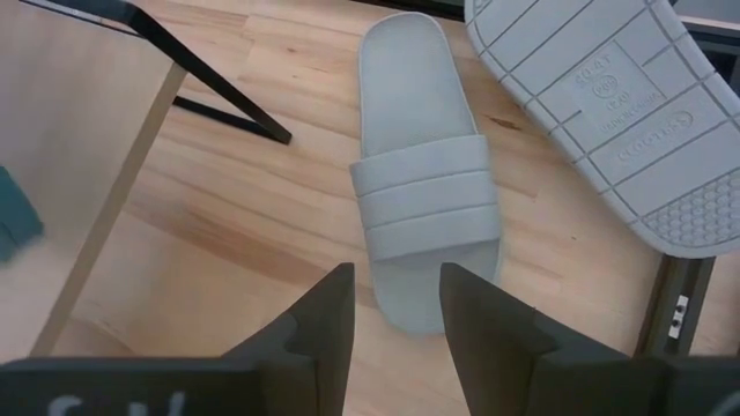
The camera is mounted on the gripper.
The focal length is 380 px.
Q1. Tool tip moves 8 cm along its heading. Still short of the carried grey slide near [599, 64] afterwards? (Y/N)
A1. Y

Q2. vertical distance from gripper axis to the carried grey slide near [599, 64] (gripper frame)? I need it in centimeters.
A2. up by 6.0

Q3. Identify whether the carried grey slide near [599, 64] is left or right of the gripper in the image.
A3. right

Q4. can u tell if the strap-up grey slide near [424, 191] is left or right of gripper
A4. right

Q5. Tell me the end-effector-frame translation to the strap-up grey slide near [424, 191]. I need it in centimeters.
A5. right by 2.7, down by 2.1 and forward by 14.4

